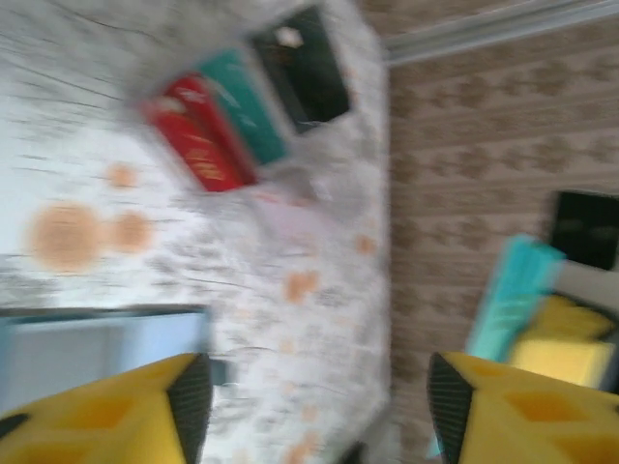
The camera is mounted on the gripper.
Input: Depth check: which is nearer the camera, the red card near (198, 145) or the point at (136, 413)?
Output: the point at (136, 413)
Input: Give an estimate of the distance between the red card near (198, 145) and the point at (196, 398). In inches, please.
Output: roughly 8.6 in
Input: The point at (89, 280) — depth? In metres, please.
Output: roughly 0.231 m
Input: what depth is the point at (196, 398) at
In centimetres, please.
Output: roughly 8.5 cm
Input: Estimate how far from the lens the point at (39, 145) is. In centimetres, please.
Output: roughly 20.7 cm
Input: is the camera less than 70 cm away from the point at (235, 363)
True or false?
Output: true
